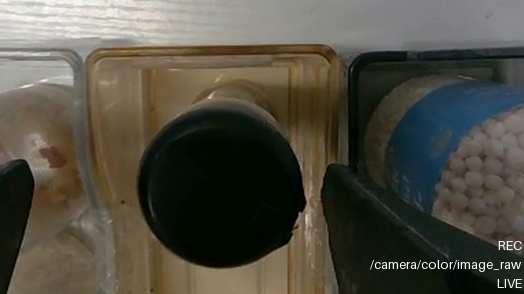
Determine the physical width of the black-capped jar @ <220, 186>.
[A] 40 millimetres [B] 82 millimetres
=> A
